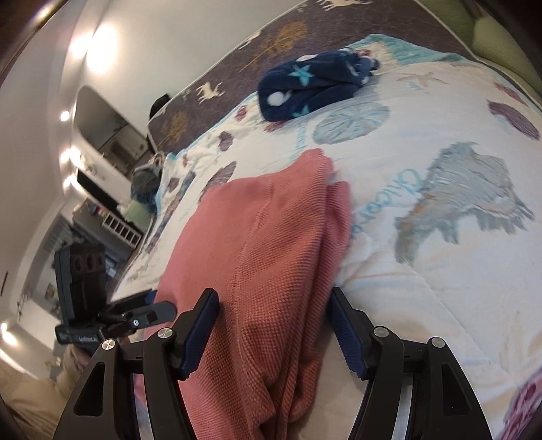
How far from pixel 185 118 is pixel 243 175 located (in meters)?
1.225

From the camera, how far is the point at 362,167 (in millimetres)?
160

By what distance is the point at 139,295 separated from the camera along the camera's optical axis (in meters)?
0.214

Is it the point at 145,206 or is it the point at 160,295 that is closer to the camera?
the point at 160,295

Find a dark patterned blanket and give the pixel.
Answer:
(271, 47)

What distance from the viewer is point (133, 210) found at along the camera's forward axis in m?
1.219

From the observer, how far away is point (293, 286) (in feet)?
0.327

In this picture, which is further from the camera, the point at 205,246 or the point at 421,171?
the point at 205,246

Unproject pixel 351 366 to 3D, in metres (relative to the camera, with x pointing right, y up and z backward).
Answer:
(0.032, -0.052, -0.070)

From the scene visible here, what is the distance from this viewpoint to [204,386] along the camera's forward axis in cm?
8.4

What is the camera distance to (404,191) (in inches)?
4.76

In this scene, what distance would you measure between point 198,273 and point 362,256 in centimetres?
12.2

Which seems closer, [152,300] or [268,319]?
[268,319]

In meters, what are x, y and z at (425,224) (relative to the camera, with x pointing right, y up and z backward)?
(0.091, 0.008, -0.100)

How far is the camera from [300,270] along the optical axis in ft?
0.342

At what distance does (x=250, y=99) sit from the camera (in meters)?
0.766

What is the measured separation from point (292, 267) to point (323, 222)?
1.42 inches

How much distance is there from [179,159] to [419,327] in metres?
1.405
